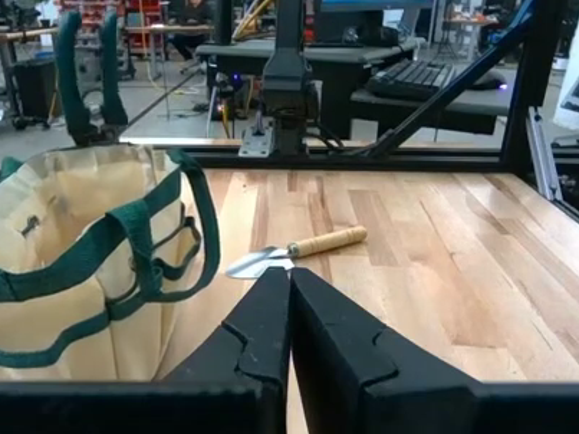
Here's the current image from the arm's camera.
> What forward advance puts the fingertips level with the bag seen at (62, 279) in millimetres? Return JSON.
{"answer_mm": 116}
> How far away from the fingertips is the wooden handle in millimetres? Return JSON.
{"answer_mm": 424}
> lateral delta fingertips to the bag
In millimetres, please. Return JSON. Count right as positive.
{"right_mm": -106}
